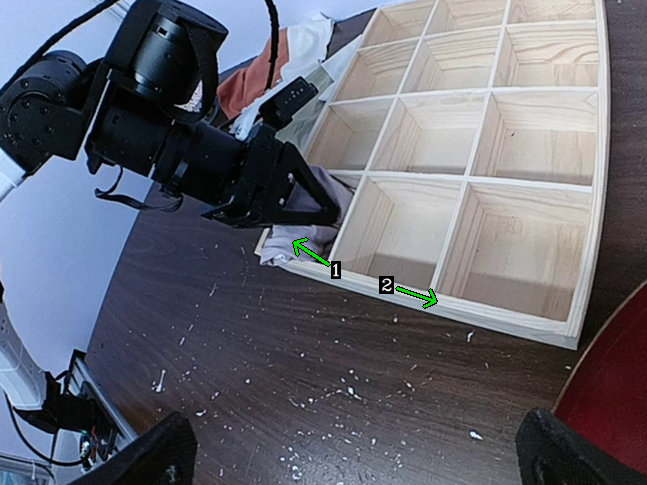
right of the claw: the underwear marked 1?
No
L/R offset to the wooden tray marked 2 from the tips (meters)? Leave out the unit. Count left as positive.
-0.048
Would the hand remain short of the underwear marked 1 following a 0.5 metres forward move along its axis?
No
